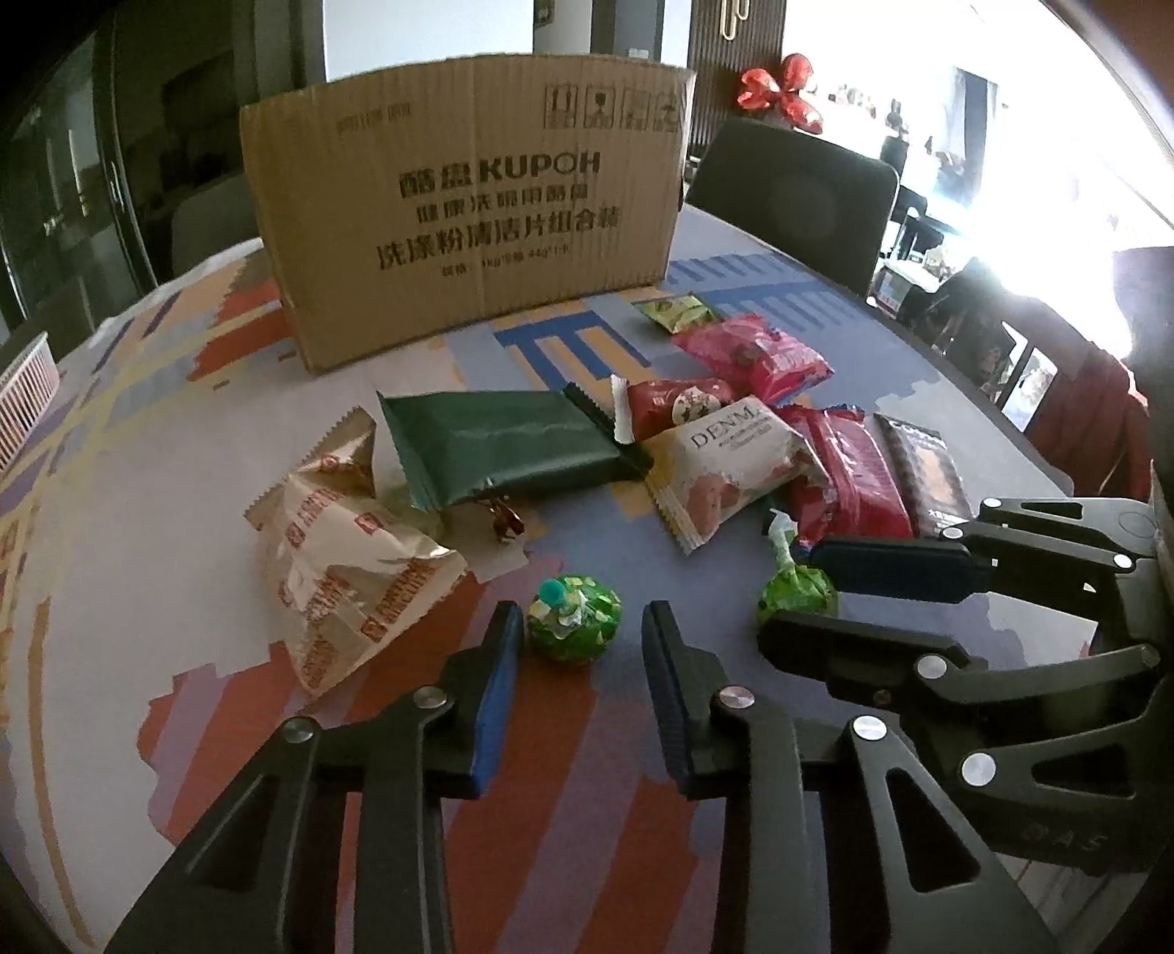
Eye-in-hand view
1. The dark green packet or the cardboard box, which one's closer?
The dark green packet
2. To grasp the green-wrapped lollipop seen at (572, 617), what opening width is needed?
22 mm
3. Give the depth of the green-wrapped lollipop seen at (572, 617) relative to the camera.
108 mm
